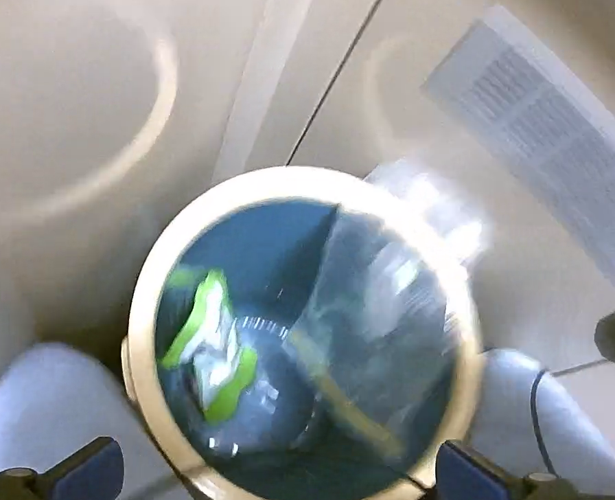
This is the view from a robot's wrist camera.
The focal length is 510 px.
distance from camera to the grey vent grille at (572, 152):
12.6 inches
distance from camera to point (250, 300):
23.0 inches
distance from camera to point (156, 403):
13.9 inches
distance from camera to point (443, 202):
17.3 inches
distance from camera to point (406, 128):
16.0 inches
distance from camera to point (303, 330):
23.0 inches
